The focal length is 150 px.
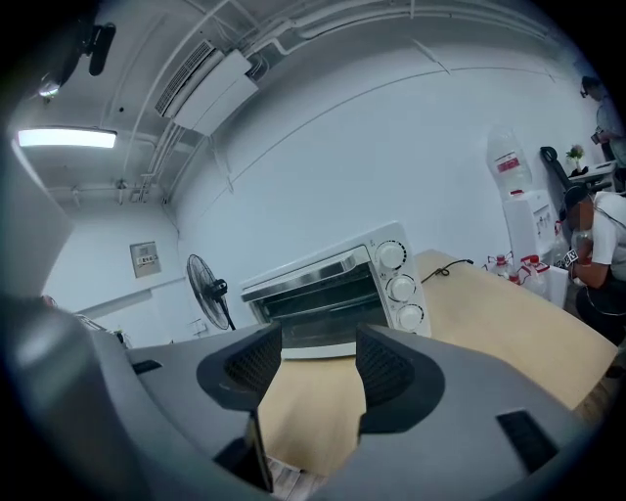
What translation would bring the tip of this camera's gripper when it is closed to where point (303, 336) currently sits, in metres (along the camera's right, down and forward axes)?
(-0.022, 0.168, 0.246)

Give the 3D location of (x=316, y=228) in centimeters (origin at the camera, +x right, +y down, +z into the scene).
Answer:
(1.2, -18.8, 119.3)

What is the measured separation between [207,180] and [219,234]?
848 mm

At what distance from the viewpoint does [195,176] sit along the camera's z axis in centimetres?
183.5

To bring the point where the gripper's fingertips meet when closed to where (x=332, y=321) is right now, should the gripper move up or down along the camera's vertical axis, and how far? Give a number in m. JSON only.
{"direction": "down", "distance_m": 0.112}

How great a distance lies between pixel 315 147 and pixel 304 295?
49.64 inches

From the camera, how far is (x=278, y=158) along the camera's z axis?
1256 mm

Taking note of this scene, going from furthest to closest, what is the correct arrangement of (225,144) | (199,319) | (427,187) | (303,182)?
(199,319), (225,144), (303,182), (427,187)

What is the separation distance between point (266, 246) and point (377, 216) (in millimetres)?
1025

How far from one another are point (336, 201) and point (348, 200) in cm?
9.2

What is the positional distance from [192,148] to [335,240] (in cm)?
258.4

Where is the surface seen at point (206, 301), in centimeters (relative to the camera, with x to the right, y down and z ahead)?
(-104.8, 48.9, 120.3)

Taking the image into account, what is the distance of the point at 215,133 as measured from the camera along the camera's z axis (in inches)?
60.20

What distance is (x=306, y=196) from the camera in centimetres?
119.1

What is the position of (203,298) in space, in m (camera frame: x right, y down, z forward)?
(-1.065, 0.455, 1.185)

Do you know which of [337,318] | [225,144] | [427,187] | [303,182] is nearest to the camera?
[337,318]

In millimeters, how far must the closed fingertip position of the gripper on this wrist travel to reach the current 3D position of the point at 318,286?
229

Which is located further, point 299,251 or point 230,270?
point 230,270

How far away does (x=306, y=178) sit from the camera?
46.26 inches

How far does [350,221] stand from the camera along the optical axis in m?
1.087

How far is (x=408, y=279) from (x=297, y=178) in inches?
48.47

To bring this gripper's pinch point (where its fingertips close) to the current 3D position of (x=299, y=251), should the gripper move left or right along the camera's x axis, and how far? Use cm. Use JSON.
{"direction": "left", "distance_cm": 12.5}

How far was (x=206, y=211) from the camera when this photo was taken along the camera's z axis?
1752 millimetres

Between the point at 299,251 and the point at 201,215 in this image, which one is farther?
the point at 201,215

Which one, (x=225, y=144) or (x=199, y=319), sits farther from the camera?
(x=199, y=319)

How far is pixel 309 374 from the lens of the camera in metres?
0.304

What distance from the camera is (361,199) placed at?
103.6 cm
